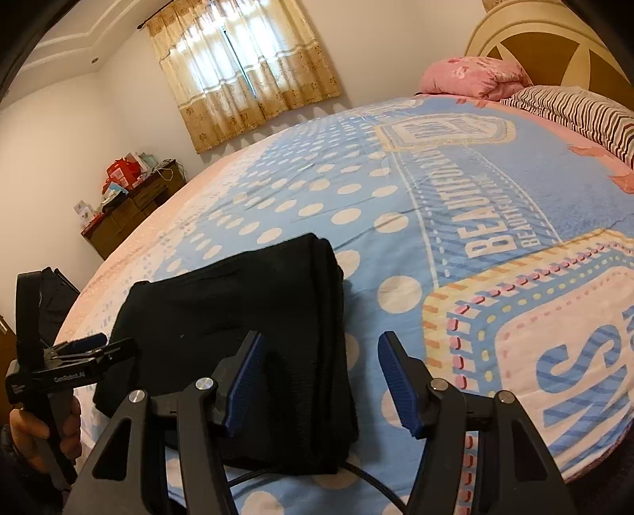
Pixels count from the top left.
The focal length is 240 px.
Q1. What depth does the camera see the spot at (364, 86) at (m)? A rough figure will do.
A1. 1.72 m, roughly.

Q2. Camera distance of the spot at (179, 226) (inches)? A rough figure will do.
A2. I'd estimate 19 in.

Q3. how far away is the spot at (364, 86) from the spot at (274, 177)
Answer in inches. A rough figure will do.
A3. Roughly 79 in.

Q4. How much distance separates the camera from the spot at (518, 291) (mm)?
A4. About 127 mm from the camera.

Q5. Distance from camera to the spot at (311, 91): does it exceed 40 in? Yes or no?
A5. Yes

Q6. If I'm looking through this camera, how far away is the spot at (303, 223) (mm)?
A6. That's 274 mm.

